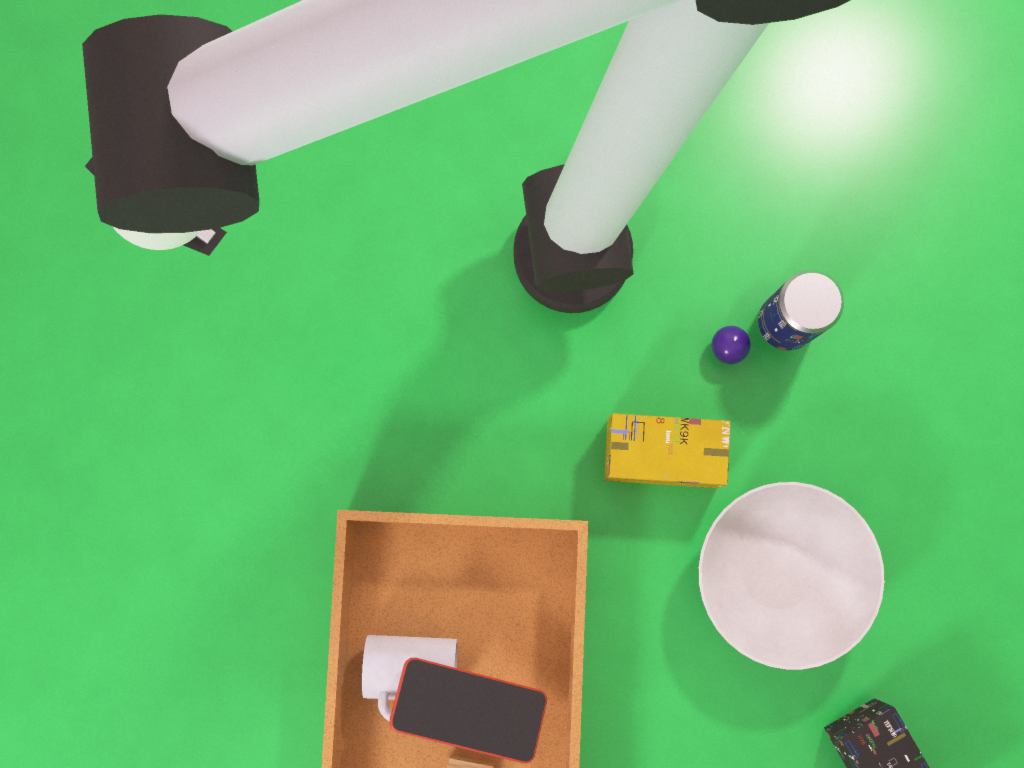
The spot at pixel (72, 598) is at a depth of 1.3 meters.
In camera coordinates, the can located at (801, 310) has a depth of 1.3 meters.
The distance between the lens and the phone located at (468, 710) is 1.3 meters.
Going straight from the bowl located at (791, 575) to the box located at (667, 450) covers 0.2 meters.
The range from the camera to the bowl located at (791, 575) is 1.3 meters.
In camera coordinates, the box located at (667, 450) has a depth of 1.3 meters.
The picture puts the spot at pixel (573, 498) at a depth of 1.4 meters.
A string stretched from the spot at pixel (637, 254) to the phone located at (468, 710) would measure 0.5 meters.
